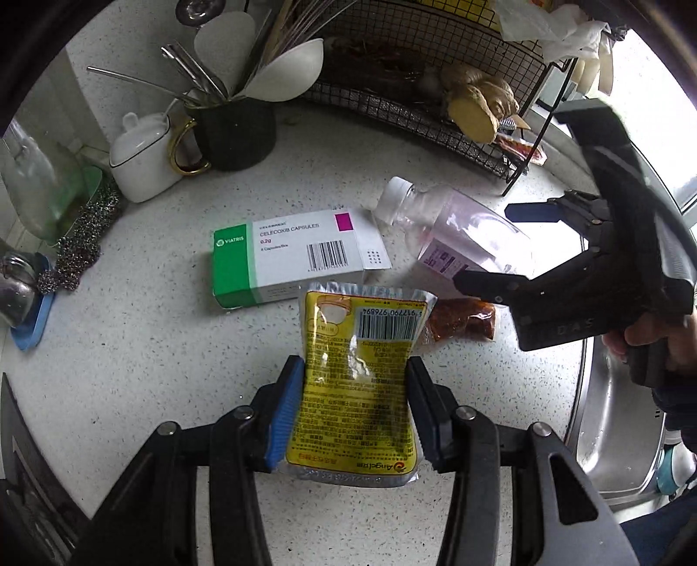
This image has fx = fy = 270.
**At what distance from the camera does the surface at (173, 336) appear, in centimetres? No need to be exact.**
Roughly 17 cm from the viewpoint.

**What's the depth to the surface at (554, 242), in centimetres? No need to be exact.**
Roughly 25 cm.

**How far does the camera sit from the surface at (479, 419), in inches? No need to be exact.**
Estimated at 3 in.

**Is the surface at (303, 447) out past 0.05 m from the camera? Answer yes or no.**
yes

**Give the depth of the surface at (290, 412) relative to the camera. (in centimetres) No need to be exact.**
It's roughly 9 cm from the lens.

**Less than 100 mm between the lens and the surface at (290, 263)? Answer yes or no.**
no

